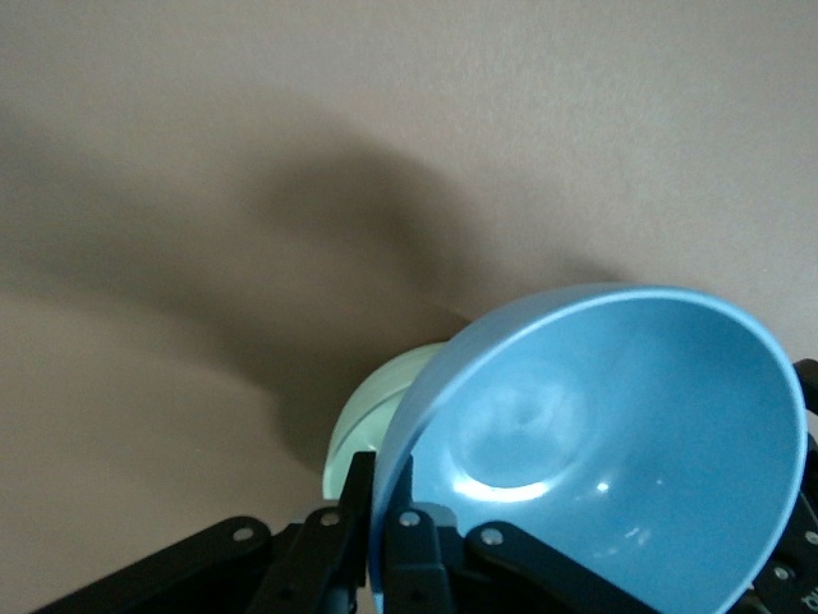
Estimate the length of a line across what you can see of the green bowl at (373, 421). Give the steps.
True span ≈ 7.5 cm
Edge pixels: (322, 487), (410, 349)
Apparent span = √((410 - 322)² + (487 - 349)²) = 164 px
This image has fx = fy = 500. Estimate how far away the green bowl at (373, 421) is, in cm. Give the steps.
Depth = focal length · true span / apparent span = 500 · 7.5 / 164 = 22.9 cm
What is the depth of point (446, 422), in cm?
17.7
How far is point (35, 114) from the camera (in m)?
0.183
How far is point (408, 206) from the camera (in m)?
0.229
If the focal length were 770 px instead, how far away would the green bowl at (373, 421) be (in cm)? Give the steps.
Depth = focal length · true span / apparent span = 770 · 7.5 / 164 = 35.2 cm
